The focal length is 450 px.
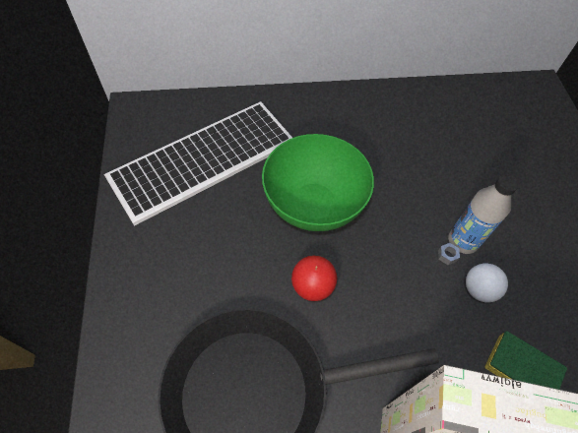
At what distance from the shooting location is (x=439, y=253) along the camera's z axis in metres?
0.812

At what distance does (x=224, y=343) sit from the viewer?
71.9 cm

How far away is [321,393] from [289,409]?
0.200 feet

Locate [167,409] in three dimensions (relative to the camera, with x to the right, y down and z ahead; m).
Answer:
(-0.172, 0.275, 0.640)

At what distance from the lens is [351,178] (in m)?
0.862

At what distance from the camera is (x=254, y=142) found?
918 mm

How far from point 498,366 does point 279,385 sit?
339 mm

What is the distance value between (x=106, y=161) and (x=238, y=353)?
47.2 cm

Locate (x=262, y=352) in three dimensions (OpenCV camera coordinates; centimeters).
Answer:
(-4.2, 21.6, 71.3)

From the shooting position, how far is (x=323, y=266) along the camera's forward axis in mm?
725

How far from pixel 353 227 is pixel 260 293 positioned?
21.4cm

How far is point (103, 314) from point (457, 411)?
0.565 m

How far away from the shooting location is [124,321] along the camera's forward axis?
73.7 centimetres

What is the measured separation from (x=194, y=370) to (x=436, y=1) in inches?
32.20

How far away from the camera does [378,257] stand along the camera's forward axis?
2.663 ft

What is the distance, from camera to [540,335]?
2.450 feet

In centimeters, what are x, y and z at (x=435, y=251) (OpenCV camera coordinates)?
(26.7, 6.4, 82.2)

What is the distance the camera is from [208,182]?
86.7cm
